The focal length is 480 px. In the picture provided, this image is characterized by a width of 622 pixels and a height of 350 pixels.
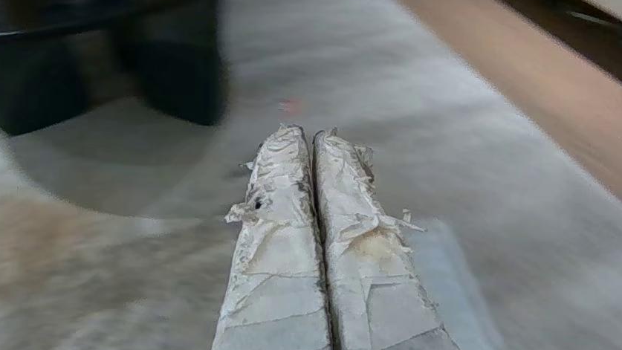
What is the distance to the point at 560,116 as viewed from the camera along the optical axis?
1.205 metres

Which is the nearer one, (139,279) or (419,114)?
(139,279)

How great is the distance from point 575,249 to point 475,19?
881 millimetres

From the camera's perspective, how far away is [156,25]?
96.6 cm

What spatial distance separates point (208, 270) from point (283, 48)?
2.605 feet

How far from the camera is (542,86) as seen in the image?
129.0cm

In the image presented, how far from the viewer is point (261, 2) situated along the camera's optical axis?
1643mm

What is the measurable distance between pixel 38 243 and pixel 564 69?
1362 millimetres

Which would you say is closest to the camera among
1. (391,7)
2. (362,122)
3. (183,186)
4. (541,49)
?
(183,186)

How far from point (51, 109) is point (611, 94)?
140.5 cm

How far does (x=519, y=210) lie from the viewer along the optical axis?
97.2cm

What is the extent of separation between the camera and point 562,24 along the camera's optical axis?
1509 millimetres

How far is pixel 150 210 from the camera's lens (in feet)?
3.137

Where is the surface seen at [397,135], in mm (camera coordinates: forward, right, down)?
(1133, 196, -91)

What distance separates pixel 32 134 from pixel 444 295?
3.330ft

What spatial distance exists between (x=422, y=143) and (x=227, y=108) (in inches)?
19.12

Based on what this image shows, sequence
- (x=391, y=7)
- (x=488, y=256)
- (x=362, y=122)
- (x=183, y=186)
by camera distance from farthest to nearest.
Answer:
(x=391, y=7) → (x=362, y=122) → (x=183, y=186) → (x=488, y=256)

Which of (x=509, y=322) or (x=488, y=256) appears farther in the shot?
(x=488, y=256)

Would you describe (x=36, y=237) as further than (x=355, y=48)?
No

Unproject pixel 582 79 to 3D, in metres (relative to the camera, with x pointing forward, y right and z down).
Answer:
(1.314, 0.709, -0.252)

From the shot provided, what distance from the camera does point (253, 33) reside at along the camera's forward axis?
148.7cm

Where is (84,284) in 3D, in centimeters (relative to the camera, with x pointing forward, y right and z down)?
(82.9, -41.2, 19.9)

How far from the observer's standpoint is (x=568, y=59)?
1382 millimetres
